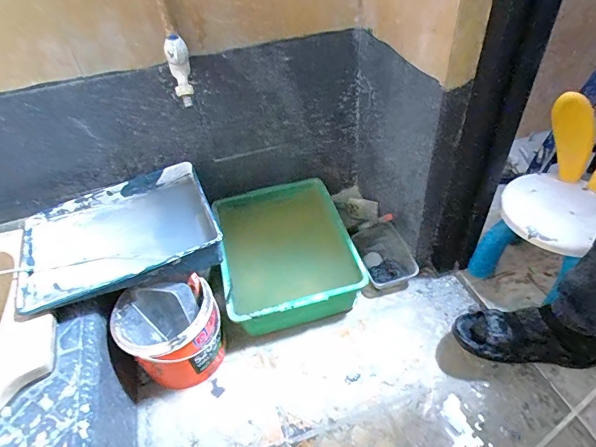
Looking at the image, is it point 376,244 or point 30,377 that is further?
point 376,244

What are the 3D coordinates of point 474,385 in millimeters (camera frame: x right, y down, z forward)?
(359, 329, 774)

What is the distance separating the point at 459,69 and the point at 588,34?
896 millimetres

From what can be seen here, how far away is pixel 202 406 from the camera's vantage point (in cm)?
79.7

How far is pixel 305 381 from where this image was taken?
32.13 inches

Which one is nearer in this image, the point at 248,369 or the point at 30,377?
the point at 30,377

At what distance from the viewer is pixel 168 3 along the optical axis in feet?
2.430

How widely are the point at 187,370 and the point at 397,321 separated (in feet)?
1.559

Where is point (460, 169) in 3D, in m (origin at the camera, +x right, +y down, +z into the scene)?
(0.325, -0.107, 0.763)

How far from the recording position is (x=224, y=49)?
0.842 meters

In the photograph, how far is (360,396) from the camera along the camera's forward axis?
0.782 meters

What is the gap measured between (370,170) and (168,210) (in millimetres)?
524

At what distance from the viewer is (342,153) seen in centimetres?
112.8

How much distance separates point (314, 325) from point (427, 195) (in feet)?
1.272

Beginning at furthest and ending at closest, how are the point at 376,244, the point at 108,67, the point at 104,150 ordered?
the point at 376,244 > the point at 104,150 > the point at 108,67

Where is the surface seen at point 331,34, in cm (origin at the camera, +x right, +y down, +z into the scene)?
(7.9, -44.1, 90.1)

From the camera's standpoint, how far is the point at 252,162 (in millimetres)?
1045

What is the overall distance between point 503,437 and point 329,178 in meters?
0.754

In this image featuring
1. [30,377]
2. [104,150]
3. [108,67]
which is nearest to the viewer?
[30,377]

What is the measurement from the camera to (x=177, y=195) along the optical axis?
0.934 metres

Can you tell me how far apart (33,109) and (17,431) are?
0.592 metres

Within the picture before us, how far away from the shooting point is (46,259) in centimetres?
77.5
